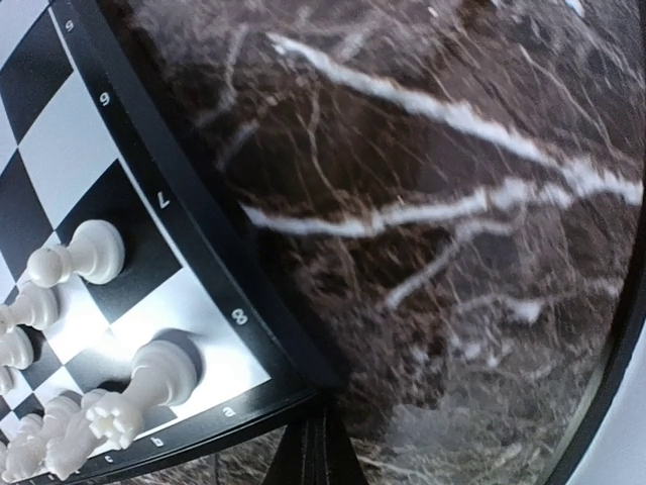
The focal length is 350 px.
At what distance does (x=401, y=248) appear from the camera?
8.4cm

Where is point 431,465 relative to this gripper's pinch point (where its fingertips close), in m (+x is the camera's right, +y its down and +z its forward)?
(0.039, 0.022, 0.001)

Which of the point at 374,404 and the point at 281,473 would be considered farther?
the point at 374,404

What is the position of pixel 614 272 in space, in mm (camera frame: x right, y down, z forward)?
(91, 9, 77)

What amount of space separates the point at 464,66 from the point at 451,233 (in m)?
0.043

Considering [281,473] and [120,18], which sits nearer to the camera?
[281,473]

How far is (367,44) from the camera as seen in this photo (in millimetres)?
77

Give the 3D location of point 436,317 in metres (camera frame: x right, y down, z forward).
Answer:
(0.033, 0.020, 0.086)

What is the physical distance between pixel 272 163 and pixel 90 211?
5.0 cm

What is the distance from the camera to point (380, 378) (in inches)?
3.59

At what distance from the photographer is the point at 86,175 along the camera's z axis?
76 mm

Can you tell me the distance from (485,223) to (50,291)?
0.405ft

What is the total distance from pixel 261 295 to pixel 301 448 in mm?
37

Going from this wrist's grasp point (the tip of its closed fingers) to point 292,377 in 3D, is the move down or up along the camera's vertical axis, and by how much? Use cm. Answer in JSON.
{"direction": "up", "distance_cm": 2.1}

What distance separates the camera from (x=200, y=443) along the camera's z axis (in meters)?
0.085

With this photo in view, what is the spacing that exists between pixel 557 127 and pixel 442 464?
0.358 ft

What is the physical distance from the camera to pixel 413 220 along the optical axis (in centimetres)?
8.3

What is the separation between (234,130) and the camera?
0.085 m

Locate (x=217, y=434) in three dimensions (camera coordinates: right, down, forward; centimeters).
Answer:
(-2.6, 5.3, 8.3)

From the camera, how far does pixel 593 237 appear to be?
7.6 cm

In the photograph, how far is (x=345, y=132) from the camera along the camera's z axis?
0.267 ft

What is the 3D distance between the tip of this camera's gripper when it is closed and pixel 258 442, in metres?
0.024

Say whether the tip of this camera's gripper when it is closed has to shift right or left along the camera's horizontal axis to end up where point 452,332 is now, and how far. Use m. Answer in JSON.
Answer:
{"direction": "right", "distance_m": 0.037}

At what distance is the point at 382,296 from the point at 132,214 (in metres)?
0.066
